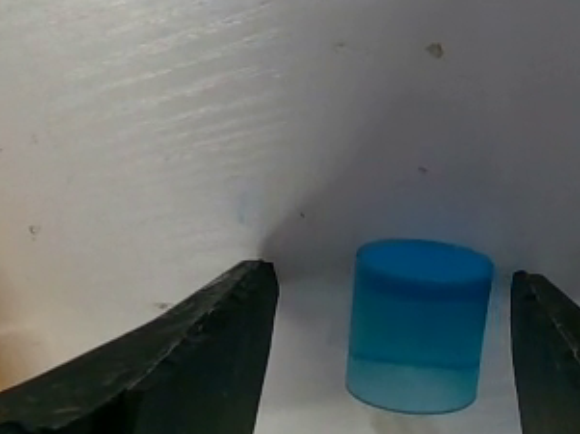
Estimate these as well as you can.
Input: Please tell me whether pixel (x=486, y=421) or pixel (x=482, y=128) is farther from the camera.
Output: Pixel (x=486, y=421).
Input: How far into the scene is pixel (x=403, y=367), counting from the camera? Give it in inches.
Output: 5.8 inches.
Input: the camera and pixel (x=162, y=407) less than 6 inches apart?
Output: Yes.
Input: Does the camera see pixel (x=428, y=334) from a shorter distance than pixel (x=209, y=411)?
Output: No.
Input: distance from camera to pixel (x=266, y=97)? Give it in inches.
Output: 5.5 inches.
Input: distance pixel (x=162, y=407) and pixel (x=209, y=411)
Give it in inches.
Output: 0.8 inches.
